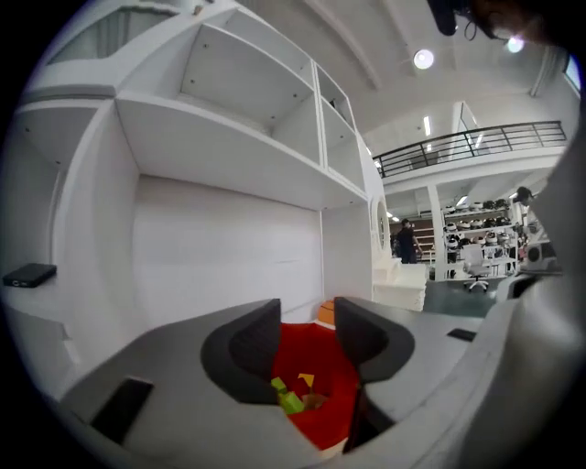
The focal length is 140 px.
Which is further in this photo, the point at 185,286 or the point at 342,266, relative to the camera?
the point at 342,266

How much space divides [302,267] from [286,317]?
19.9cm

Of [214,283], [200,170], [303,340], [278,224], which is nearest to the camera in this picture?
[303,340]

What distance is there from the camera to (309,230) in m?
0.588

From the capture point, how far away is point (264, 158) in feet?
0.777

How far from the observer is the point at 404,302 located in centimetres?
81.1

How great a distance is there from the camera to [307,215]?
0.587 metres

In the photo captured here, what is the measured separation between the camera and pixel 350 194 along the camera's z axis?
42.6 centimetres

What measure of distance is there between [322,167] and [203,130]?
0.245 metres

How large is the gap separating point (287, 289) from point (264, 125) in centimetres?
62.2

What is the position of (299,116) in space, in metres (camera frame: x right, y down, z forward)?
(0.004, -0.371, 0.358)

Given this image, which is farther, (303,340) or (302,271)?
(302,271)

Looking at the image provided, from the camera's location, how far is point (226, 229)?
35.8 centimetres

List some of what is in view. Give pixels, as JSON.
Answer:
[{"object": "red container", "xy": [320, 366]}, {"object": "green block", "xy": [287, 401]}]

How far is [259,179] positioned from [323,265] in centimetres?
46.9

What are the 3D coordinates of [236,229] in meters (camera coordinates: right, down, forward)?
(-0.177, -0.014, 0.378)

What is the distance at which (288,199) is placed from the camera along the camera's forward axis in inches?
18.10

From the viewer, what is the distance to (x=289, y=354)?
174 mm
